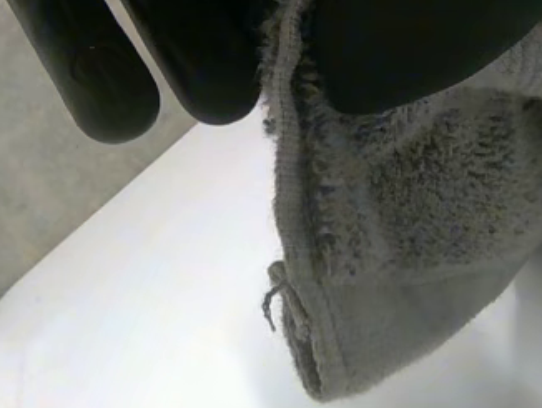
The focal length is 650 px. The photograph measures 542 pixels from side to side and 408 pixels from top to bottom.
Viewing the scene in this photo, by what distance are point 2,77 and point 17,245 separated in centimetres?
18.2

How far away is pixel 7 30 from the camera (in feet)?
2.082

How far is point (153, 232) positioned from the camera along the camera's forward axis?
58.7 centimetres

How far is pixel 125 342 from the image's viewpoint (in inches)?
18.93

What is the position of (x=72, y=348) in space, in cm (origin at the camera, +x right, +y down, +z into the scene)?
(-15.4, 11.1, 52.7)

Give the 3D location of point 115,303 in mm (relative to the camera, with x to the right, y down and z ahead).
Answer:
(-124, 78, 536)

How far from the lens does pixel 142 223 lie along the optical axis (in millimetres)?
619

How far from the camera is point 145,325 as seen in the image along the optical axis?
0.480m

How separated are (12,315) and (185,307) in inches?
11.15

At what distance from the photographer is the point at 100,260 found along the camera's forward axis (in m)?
0.621

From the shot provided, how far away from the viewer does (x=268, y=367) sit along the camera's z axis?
0.356 metres

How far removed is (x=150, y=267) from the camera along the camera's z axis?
21.38 inches

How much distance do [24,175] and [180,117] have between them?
17.3 cm

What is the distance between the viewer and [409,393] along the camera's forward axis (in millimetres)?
280

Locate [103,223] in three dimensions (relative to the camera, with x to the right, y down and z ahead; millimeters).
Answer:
(-171, 19, 682)

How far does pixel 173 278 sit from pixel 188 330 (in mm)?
73
